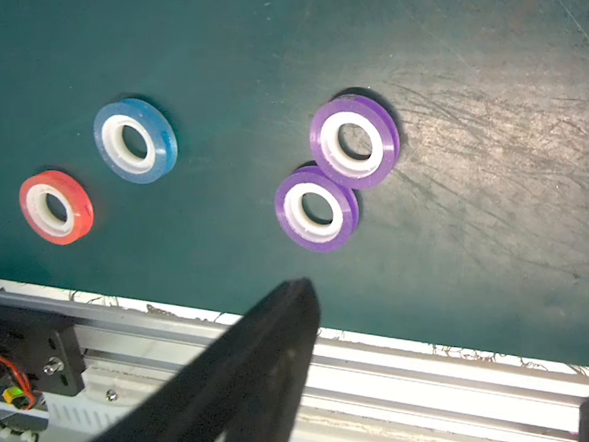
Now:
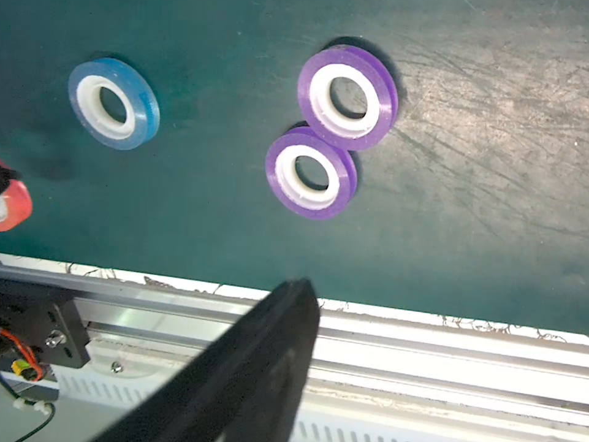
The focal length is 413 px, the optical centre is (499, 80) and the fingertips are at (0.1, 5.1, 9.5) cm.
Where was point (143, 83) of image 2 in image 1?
[164, 123]
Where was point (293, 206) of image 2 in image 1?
[299, 239]
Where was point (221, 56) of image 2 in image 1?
[240, 101]
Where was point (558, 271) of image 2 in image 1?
[540, 303]
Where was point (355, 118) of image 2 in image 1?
[360, 160]
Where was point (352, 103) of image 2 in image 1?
[357, 146]
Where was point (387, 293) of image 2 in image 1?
[382, 322]
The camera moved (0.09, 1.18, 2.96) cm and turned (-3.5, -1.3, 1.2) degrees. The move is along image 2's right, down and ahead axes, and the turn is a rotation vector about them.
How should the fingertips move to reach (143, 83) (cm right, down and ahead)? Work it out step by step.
In image 1: (164, 123)
Lens distortion: small
Corrected for the turn = (164, 123) rotated by (3.5, 1.3, -1.2) degrees = (182, 104)
Shift in x = 182 − 143 = 39 px
Pixels from centre = 182 − 499 = -317 px
Depth = (focal length × move right − pixels from centre × move ahead) / shift = (413 × 0.09 − (-317) × 2.96) / 39 = (37.17 − (-938.32)) / 39 = 975.49 / 39 = 25.0 cm
Right of the camera = (x − centre x) × depth / focal length = (143 − 499) × 25.0 / 413 = -21.5 cm
Down from the camera = (y − centre y) × depth / focal length = (83 − 80) × 25.0 / 413 = 0.2 cm
Offset = (right, down, depth) − fingertips = (-21.5, 0.2, 25.0) − (0.1, 5.1, 9.5) = (-21.6, -4.9, 15.5) cm
Between the fingers? no
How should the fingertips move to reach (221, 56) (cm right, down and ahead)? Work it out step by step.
In image 1: (240, 101)
Lens distortion: small
Corrected for the turn = (240, 101) rotated by (3.5, 1.3, -1.2) degrees = (254, 81)
Shift in x = 254 − 221 = 33 px
Pixels from centre = 254 − 499 = -245 px
Depth = (focal length × move right − pixels from centre × move ahead) / shift = (413 × 0.09 − (-245) × 2.96) / 33 = (37.17 − (-725.2)) / 33 = 762.37 / 33 = 23.1 cm
Right of the camera ≈ -15.6 cm
Down from the camera ≈ -1.2 cm
Offset = (right, down, depth) − fingertips = (-15.6, -1.2, 23.1) − (0.1, 5.1, 9.5) = (-15.7, -6.3, 13.6) cm
Between the fingers? no
